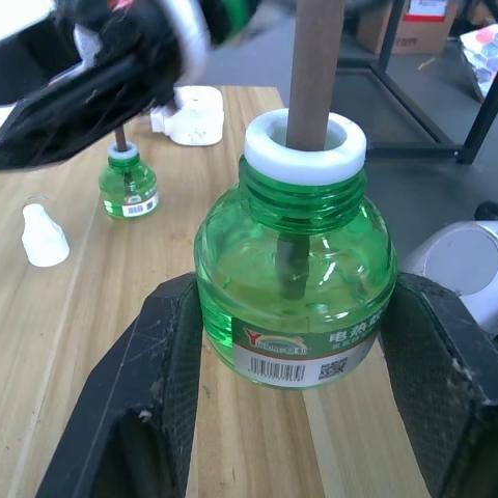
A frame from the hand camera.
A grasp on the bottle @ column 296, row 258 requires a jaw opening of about 4 cm.
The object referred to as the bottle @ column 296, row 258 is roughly 6 cm long.
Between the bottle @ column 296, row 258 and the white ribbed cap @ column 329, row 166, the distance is 2 cm.
